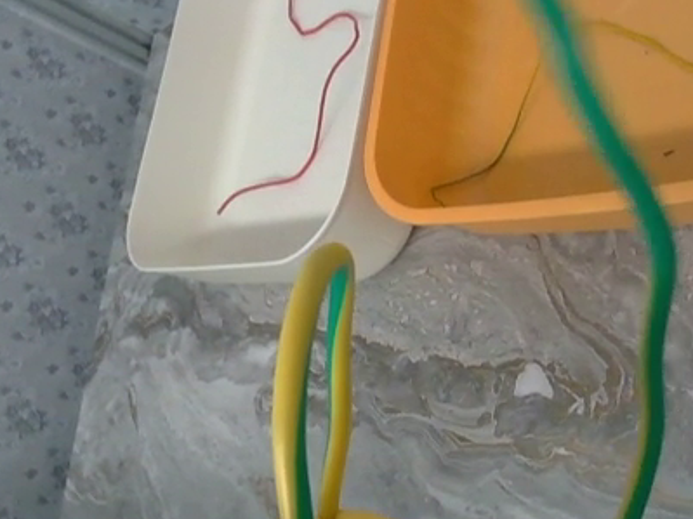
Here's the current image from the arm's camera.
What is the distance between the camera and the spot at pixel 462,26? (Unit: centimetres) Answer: It's about 41.8 centimetres away.
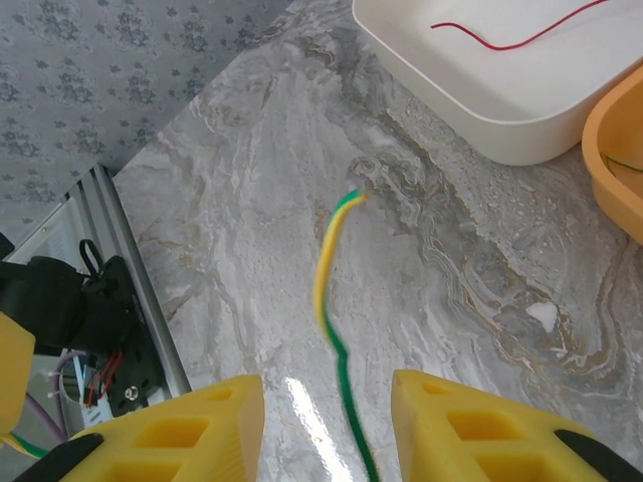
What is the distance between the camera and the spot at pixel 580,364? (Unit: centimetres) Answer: It's about 26.1 centimetres away.
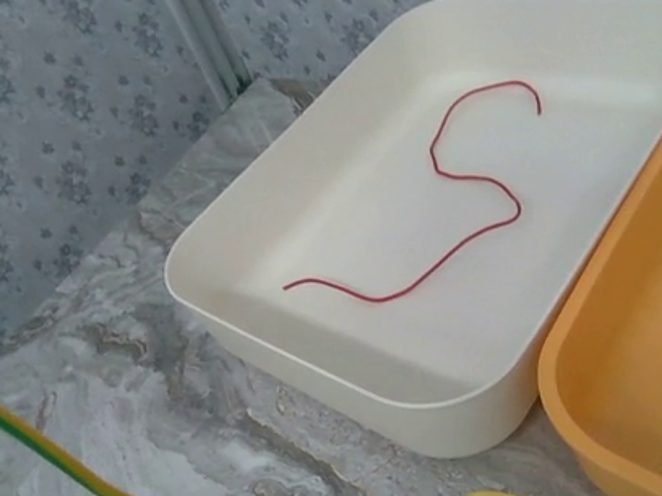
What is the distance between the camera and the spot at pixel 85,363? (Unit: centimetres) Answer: It's about 50.1 centimetres away.
